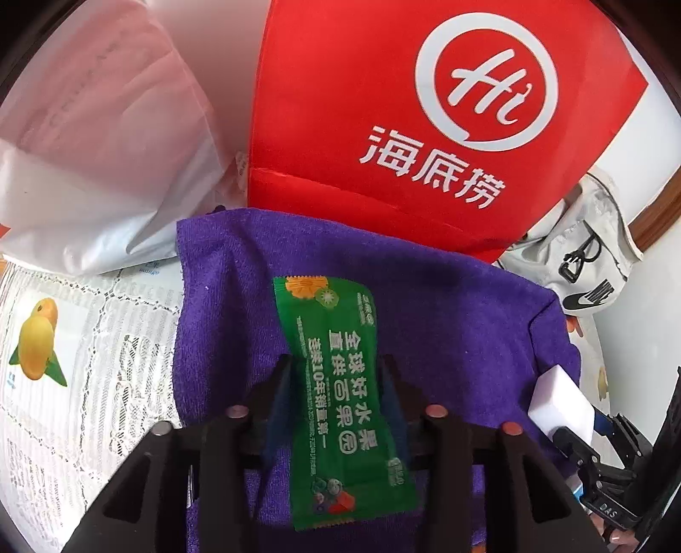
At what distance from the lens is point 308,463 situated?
8.7cm

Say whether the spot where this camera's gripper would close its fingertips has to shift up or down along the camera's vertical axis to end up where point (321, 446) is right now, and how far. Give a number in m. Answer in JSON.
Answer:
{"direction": "down", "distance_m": 0.024}

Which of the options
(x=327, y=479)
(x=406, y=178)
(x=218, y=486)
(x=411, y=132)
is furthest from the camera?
(x=406, y=178)

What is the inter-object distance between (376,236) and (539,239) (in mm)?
199

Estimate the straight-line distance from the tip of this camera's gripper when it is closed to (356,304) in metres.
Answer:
0.03

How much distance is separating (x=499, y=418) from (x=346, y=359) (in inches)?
6.38

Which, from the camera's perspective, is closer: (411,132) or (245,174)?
(411,132)

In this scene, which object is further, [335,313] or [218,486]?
[335,313]

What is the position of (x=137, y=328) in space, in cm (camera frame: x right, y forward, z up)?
(-12.5, 12.9, -2.1)

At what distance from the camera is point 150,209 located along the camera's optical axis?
4.39 inches

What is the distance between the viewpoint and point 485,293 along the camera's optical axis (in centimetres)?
21.2

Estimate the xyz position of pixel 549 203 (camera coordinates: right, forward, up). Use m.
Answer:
(0.165, 0.143, 0.072)

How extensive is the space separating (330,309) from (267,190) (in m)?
0.10

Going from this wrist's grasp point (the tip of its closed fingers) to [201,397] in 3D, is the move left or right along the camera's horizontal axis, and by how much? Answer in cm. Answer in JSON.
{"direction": "left", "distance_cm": 5.9}

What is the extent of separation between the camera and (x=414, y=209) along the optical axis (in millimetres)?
165

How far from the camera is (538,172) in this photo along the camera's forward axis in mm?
120

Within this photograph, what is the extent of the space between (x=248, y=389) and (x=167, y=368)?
5.3 centimetres

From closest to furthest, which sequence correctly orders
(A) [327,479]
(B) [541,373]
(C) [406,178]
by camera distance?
(A) [327,479] < (C) [406,178] < (B) [541,373]

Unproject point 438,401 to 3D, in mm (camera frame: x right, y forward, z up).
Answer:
(72, 164, -75)

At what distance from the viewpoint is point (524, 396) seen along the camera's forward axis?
0.615ft

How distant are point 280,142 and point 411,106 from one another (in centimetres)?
7.5

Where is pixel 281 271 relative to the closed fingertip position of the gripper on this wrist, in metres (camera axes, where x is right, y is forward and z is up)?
(-0.034, 0.028, 0.050)

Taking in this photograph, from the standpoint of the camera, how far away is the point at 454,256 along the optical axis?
0.18 m

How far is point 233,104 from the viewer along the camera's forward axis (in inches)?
4.76

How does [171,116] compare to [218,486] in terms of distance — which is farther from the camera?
[171,116]

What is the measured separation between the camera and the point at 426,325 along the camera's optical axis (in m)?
0.19

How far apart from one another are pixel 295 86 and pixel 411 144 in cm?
6.9
